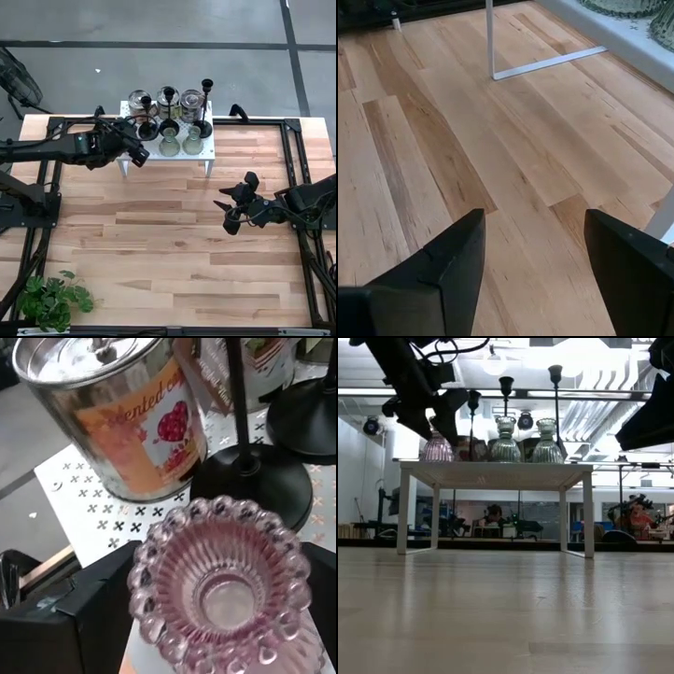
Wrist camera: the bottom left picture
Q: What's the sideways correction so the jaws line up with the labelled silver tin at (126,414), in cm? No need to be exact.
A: The lateral offset of the labelled silver tin at (126,414) from the gripper fingertips is 4cm left.
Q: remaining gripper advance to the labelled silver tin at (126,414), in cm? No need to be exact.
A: The remaining forward travel before the fingers are even with the labelled silver tin at (126,414) is 4cm.
